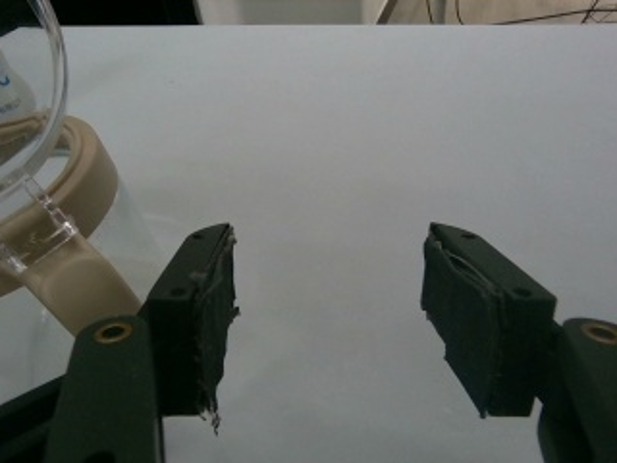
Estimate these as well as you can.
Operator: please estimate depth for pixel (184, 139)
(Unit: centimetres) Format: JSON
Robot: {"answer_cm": 30.5}
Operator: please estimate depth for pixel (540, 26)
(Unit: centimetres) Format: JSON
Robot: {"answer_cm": 35.8}
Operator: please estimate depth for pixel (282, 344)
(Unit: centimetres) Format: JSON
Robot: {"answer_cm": 18.0}
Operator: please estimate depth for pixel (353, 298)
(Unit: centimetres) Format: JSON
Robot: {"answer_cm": 19.3}
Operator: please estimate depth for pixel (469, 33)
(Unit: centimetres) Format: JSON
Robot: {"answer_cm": 36.5}
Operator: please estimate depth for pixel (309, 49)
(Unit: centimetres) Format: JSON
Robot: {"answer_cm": 38.7}
